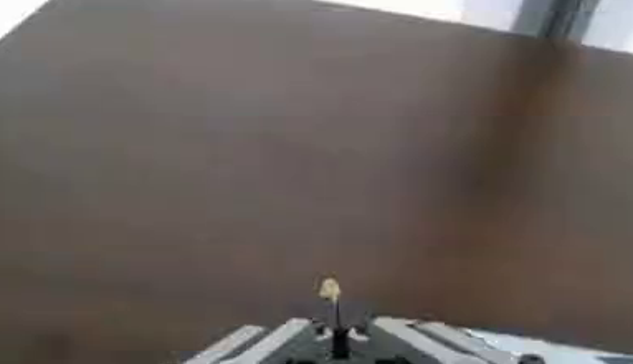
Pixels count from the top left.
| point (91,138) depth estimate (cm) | 32.4 |
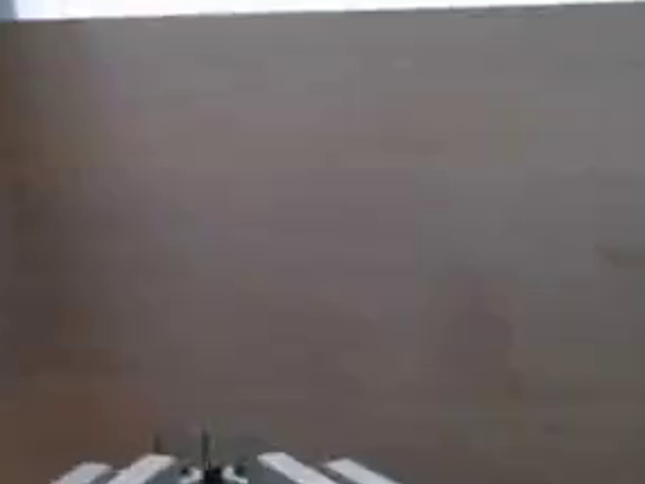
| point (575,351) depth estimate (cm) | 28.2 |
